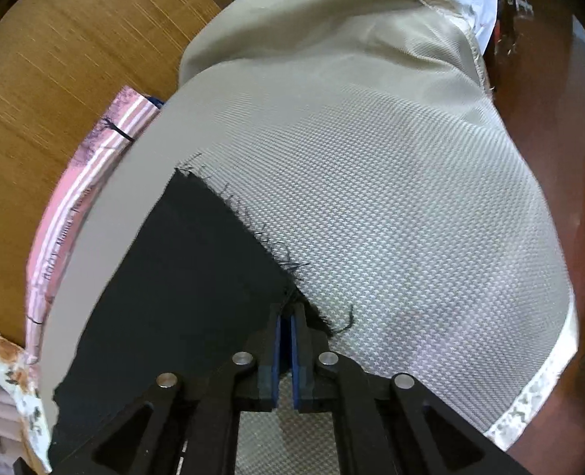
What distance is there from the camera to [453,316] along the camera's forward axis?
82 mm

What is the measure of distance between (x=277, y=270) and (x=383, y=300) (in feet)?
0.184

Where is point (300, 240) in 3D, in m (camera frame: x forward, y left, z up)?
(0.129, -0.004, -0.002)

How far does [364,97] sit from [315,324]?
15.8 cm

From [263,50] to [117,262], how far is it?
43.6 centimetres

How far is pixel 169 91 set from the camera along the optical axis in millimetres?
485

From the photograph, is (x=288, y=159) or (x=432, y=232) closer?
(x=432, y=232)

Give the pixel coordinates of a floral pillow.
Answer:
[16,375]

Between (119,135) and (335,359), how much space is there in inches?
20.38

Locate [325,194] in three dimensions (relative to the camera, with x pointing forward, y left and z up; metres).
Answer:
(0.134, -0.018, 0.024)

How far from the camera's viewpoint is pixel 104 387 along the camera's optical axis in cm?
15.8

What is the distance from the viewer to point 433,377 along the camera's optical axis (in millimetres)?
77

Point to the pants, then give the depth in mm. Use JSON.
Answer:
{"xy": [195, 272], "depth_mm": 156}

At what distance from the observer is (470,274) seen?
8.6 cm

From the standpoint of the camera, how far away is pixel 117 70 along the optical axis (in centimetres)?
36.9

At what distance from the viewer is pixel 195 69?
42.2 cm

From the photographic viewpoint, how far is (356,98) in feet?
0.522

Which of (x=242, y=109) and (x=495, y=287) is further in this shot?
(x=242, y=109)

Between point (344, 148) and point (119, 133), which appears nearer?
point (344, 148)
